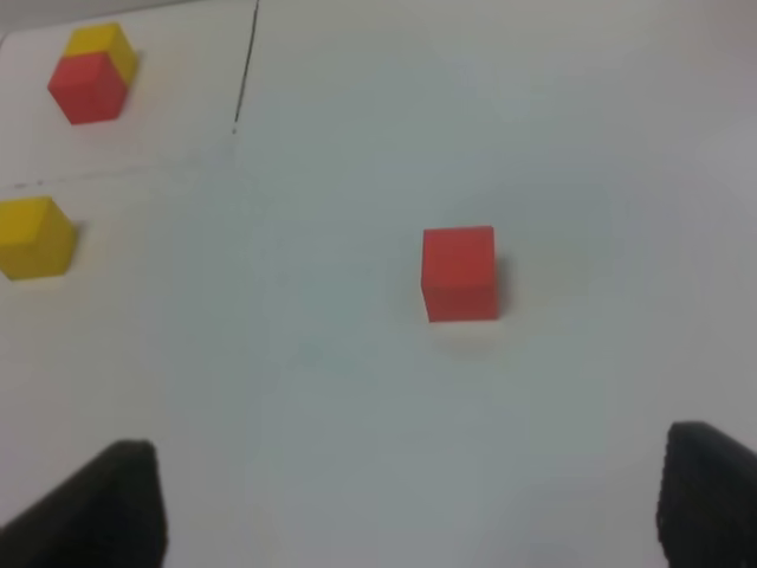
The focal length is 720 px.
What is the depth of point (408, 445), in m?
0.38
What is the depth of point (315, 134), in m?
0.55
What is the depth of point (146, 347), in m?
0.45
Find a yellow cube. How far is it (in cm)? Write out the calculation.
Position in the image: (36, 237)
Edges: (39, 197), (39, 277)
Size in the image = 277 - 197 = 80 px
Real size: about 5.4 cm
Depth = focal length * real size / size in the image = 720 * 5.4 / 80 = 48.6 cm
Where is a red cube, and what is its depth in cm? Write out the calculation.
Position in the image: (460, 272)
Edges: (457, 227), (462, 320)
Size in the image = sqrt((462 - 457)^2 + (320 - 227)^2) = 93 px
Real size: about 5.4 cm
Depth = focal length * real size / size in the image = 720 * 5.4 / 93 = 41.8 cm
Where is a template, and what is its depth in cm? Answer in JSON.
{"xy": [90, 73], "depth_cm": 57.1}
